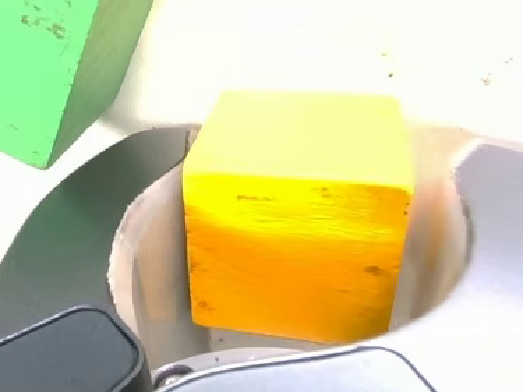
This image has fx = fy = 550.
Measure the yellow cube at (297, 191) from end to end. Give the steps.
Real size ~ 5.2 cm
Opposite edges: (293, 338), (301, 93)
Apparent size = sqrt((301 - 293)**2 + (338 - 93)**2) = 245 px
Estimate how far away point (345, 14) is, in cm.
11.8
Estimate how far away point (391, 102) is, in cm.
11.6
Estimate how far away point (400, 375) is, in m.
0.058
